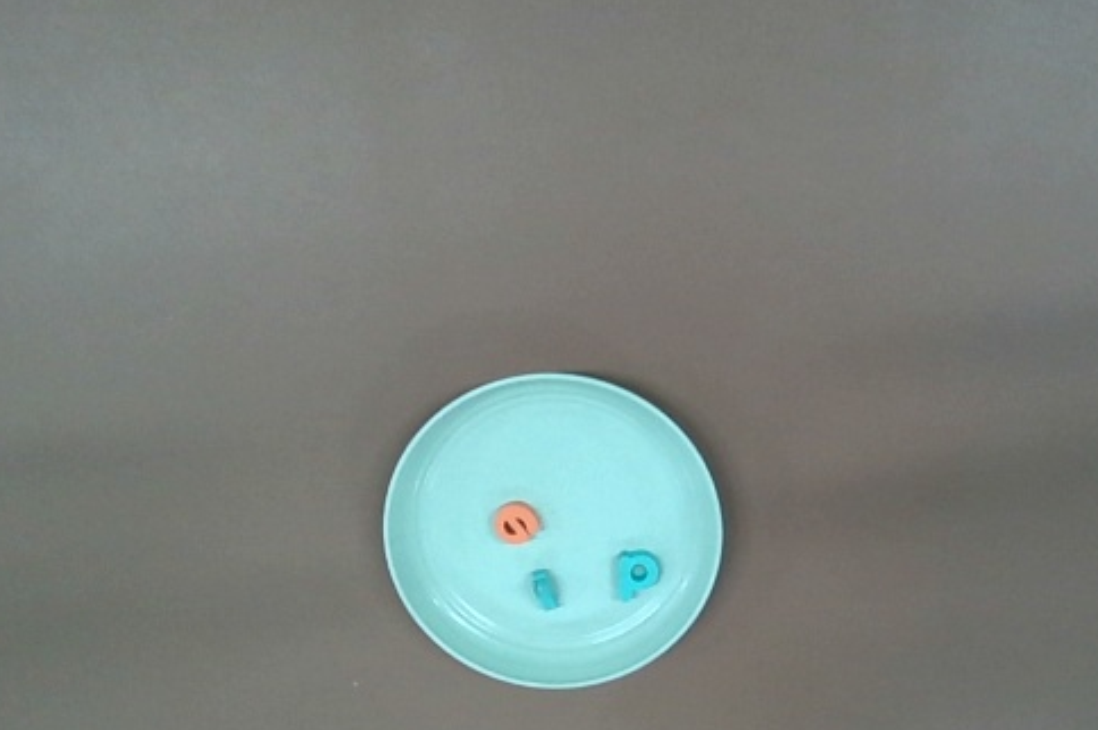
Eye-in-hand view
The breadth of the green plate is about 0.20 m.
